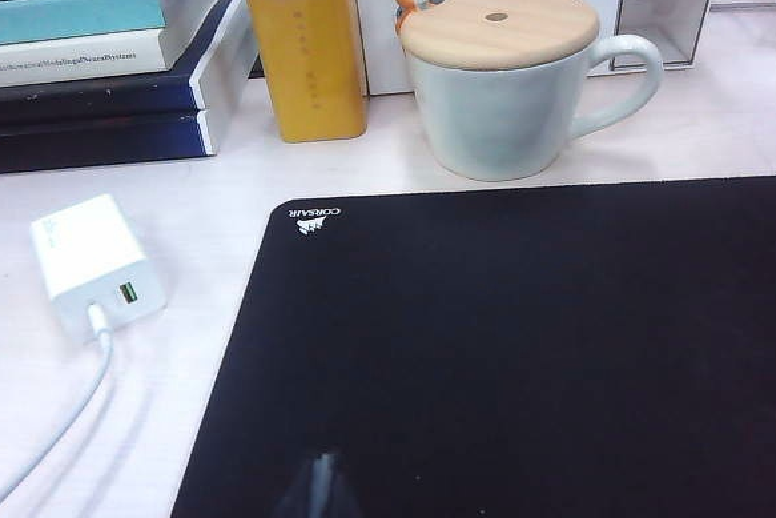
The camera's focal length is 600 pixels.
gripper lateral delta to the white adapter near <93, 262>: Left 12.4 cm.
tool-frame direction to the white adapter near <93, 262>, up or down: Down.
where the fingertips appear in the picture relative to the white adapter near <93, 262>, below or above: Below.
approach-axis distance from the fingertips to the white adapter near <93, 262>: 16.3 cm.
